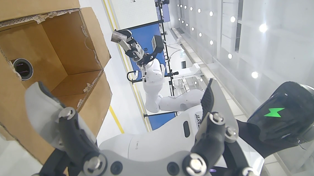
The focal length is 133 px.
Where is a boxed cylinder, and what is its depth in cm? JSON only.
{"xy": [22, 68], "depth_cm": 28.5}
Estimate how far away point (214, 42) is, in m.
6.592
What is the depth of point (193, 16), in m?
7.709
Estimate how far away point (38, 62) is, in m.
0.404
